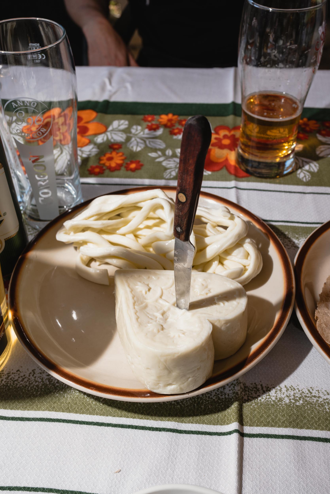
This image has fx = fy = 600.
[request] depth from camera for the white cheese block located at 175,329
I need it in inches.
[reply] approximately 20.1 inches
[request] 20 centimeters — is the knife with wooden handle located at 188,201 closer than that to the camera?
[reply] no
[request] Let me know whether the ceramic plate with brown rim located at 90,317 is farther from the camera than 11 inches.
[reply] yes
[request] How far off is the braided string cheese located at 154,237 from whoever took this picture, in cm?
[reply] approximately 61.2 centimeters
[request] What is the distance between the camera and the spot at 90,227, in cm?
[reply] approximately 63.0 centimeters
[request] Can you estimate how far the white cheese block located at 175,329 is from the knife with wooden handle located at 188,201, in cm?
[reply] approximately 11.7 centimeters
